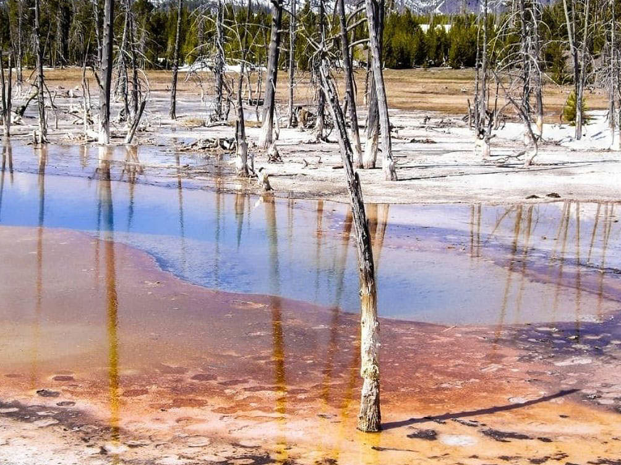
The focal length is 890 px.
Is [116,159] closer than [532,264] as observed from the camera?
No

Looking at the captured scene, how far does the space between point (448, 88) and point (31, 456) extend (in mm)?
55983

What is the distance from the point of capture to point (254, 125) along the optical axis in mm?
36031

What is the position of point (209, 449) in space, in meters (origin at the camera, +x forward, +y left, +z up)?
(6.16, 0.71, -1.52)

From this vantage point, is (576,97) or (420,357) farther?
(576,97)

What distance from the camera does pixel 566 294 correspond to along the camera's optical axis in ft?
36.0

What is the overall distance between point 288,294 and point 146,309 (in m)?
1.84

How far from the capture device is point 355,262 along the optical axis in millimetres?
12802

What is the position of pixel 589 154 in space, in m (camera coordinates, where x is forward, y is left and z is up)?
(26.56, -8.30, 2.34)

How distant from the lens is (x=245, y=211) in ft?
55.5

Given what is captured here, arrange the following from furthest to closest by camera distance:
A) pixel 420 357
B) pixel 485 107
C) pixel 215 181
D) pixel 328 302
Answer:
pixel 485 107 → pixel 215 181 → pixel 328 302 → pixel 420 357

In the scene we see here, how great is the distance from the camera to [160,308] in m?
10.0

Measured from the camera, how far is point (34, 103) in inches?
1791

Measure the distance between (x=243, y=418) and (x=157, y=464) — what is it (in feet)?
3.54

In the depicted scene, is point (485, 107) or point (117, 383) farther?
point (485, 107)

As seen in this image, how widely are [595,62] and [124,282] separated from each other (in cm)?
3093

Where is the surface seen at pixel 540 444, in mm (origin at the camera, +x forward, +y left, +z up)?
(6410, -1655, -1529)

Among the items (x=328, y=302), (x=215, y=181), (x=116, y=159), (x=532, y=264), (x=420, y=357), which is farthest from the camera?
(x=116, y=159)

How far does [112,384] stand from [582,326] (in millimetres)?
5082

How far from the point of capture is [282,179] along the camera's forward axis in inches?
823

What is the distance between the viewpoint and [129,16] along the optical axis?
110ft

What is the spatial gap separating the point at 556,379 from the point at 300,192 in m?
11.6

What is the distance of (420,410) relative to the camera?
7.07m
